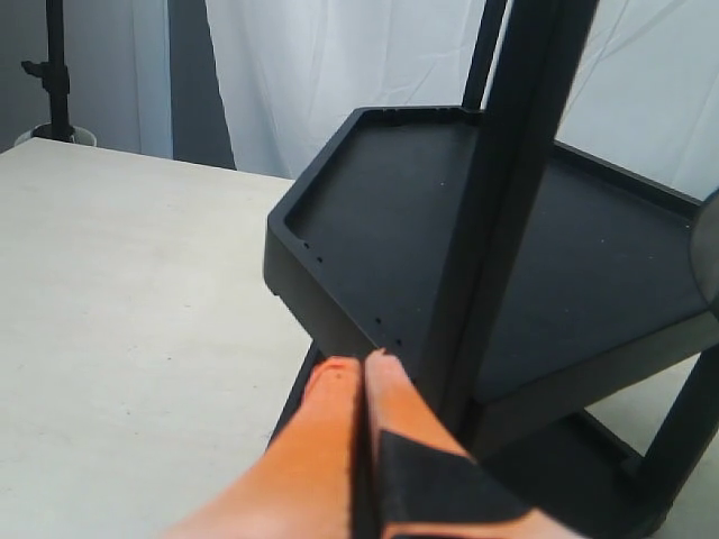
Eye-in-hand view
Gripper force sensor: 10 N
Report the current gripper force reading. 10 N
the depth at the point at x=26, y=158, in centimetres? 63.1
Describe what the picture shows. A blurry orange and black gripper points toward a black rack with tray-like shelves on a pale surface, with white sheeting behind it.
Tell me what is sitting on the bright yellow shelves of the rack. The rack's shelves are black, not bright yellow.
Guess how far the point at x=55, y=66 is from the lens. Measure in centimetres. 66.7
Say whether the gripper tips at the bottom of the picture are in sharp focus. No, they look blurry.
